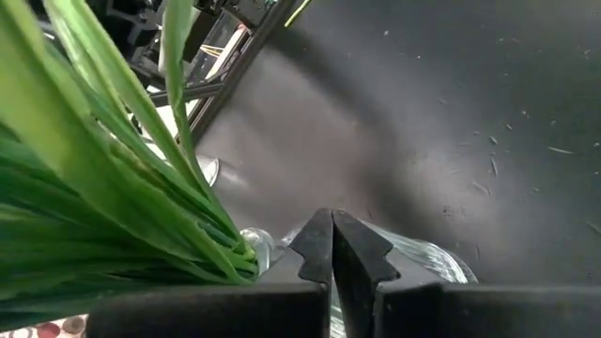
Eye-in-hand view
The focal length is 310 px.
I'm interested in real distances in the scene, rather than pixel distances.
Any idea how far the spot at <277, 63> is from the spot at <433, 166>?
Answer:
12.3 inches
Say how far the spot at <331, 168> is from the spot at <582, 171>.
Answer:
6.8 inches
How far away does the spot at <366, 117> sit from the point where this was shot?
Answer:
10.6 inches
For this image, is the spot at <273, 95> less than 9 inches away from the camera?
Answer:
nope
